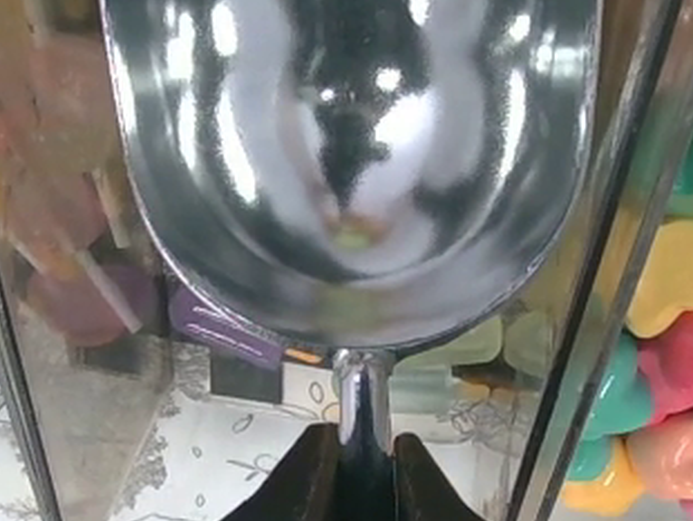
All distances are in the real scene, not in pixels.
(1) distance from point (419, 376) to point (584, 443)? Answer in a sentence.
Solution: Measured point to point, point (419, 376) and point (584, 443) are 1.6 in apart.
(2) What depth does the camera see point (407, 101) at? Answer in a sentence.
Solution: The scene depth at point (407, 101) is 4.3 in.
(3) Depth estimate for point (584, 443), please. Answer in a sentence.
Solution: Point (584, 443) appears at a camera distance of 6.9 in.
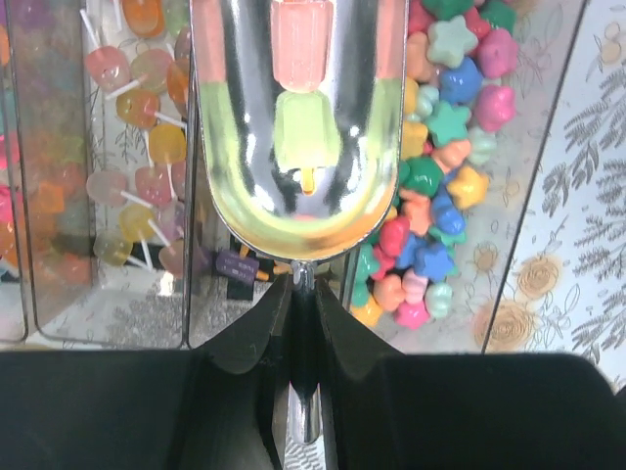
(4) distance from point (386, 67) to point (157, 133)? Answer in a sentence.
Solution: Measured point to point, point (386, 67) and point (157, 133) are 6.3 in apart.
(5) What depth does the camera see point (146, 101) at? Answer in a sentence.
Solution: The scene depth at point (146, 101) is 8.4 in.
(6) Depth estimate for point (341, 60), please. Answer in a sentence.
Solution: Point (341, 60) appears at a camera distance of 4.0 in.
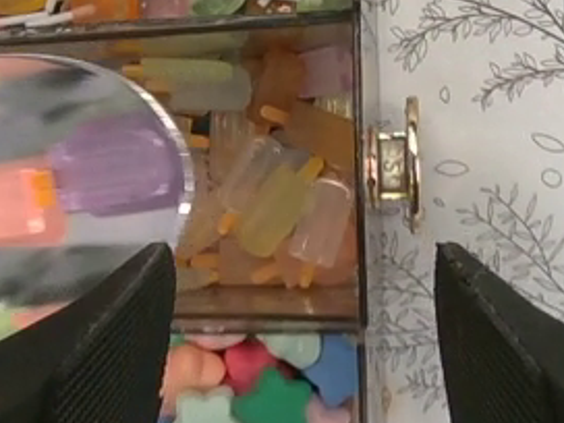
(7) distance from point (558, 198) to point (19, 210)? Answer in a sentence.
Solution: Measured point to point, point (558, 198) and point (19, 210) are 6.6 in apart.
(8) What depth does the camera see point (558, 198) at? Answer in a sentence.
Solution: The scene depth at point (558, 198) is 10.2 in.
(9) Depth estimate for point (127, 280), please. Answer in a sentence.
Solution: Point (127, 280) appears at a camera distance of 4.9 in.
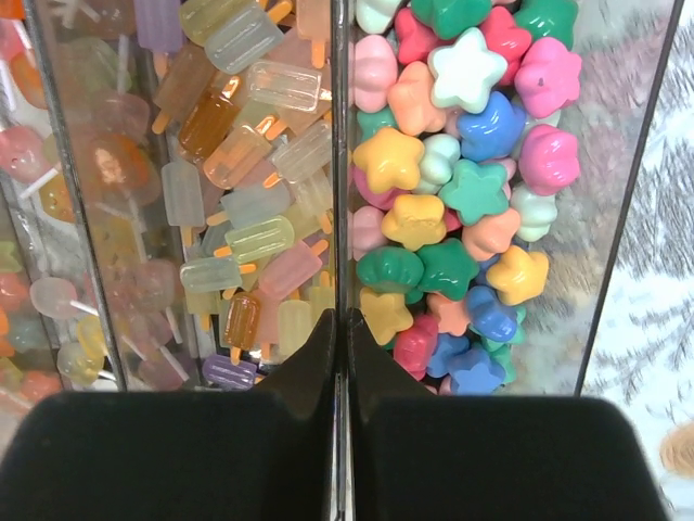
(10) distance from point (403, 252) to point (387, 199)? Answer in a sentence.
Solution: Measured point to point, point (403, 252) and point (387, 199) are 0.8 in apart.
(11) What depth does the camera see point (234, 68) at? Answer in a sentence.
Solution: The scene depth at point (234, 68) is 6.1 in.
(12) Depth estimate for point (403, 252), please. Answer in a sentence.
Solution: Point (403, 252) appears at a camera distance of 6.1 in.
